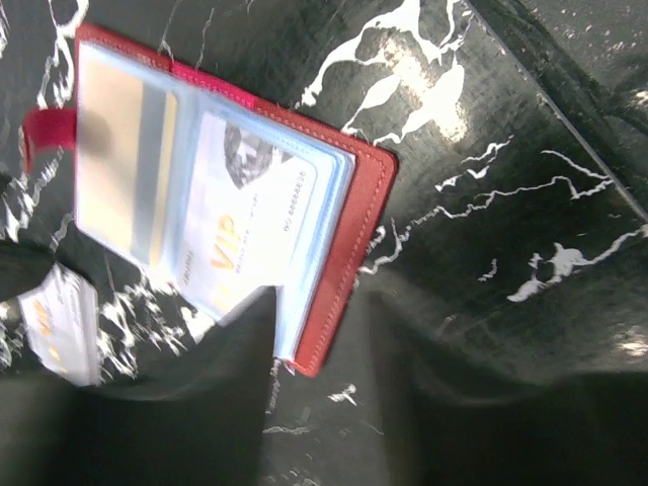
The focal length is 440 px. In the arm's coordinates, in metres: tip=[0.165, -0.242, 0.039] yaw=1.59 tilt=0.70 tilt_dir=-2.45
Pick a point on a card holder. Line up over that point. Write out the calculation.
Card holder: pixel (351, 187)
Going straight down, the gripper lands at: (350, 273)
Error right in the picture ≈ 0.001 m
Error up in the picture ≈ 0.034 m
Picture right, in the arm's axes = (cos(yaw), sin(yaw)) = (cos(1.59), sin(1.59)) = (-0.019, 1.000)
Picture up, in the arm's axes = (-sin(yaw), cos(yaw)) = (-1.000, -0.019)
Move = error right * picture right + error up * picture up = 0.001 * (-0.019, 1.000) + 0.034 * (-1.000, -0.019) = (-0.034, 0.000) m
Goal = tip + move = (0.165, -0.242) + (-0.034, 0.000) = (0.131, -0.242) m
Distance to move = sqrt((-0.034)^2 + 0.000^2) = 0.034 m
Lined up to begin with (within 0.02 m)? 0.034 >= 0.02, so no
